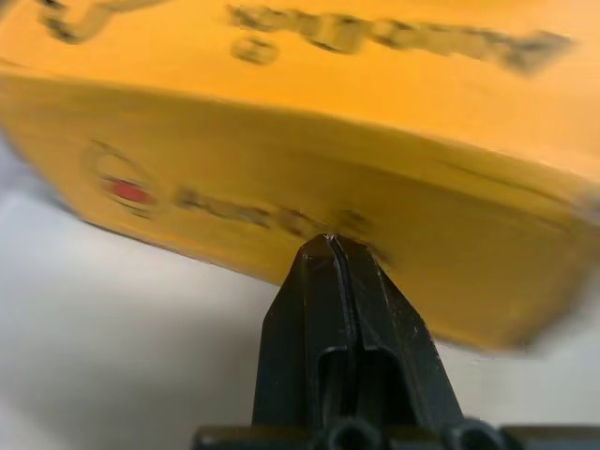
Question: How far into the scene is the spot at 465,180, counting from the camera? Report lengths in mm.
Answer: 65

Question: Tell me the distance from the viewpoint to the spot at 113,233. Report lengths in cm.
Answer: 13.7

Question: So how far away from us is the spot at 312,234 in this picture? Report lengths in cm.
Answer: 9.5

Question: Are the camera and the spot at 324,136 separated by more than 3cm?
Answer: Yes.

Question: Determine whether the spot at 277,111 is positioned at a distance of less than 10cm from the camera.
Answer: Yes.

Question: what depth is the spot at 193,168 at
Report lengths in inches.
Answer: 3.6

